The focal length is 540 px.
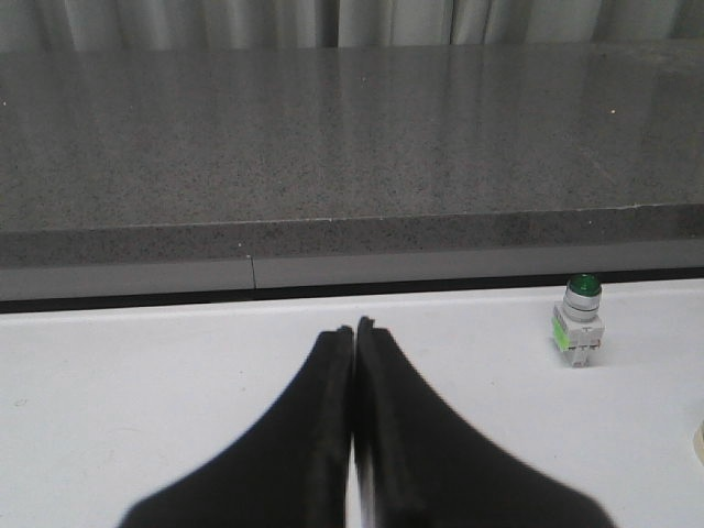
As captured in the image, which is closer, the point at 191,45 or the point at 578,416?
the point at 578,416

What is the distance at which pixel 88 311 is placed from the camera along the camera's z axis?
1.803ft

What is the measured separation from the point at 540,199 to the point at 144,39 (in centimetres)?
85.6

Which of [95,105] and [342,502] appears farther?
[95,105]

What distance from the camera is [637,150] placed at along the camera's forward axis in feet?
2.00

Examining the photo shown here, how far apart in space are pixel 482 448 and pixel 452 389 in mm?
402

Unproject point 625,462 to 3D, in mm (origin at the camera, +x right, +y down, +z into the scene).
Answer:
(196, 161, 392)

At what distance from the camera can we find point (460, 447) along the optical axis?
0.236ft

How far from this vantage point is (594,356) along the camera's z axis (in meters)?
0.48

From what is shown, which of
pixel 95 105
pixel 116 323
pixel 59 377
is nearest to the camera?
pixel 59 377

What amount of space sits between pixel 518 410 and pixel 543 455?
0.04 meters

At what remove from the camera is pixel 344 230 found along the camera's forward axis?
51.2cm

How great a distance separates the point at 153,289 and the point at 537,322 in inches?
15.15

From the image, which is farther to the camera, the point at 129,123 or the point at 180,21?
the point at 180,21

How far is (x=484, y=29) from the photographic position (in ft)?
3.44

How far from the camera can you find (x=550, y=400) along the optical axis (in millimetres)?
442

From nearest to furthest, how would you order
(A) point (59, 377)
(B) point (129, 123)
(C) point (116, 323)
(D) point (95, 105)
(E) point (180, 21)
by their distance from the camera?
1. (A) point (59, 377)
2. (C) point (116, 323)
3. (B) point (129, 123)
4. (D) point (95, 105)
5. (E) point (180, 21)

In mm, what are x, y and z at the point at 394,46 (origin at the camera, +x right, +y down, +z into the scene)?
(79, -370, 1038)

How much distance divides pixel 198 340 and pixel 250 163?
21.1 centimetres

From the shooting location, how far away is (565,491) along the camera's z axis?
62 millimetres

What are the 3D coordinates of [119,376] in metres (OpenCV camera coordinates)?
(-0.204, 0.120, 0.474)

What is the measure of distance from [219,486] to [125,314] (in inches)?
20.85

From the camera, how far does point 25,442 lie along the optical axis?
0.42 metres
